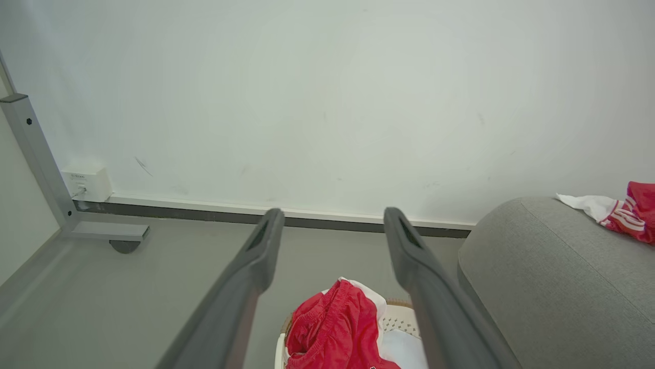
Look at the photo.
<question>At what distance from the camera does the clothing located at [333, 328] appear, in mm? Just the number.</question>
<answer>416</answer>
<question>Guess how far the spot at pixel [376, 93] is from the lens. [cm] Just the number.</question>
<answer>62.5</answer>
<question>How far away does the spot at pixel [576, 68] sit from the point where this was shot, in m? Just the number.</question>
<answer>0.622</answer>
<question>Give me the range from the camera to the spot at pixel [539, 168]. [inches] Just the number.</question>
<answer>31.3</answer>
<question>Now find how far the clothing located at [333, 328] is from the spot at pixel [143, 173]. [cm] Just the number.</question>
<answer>66.3</answer>
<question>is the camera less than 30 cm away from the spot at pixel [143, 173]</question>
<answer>No.</answer>
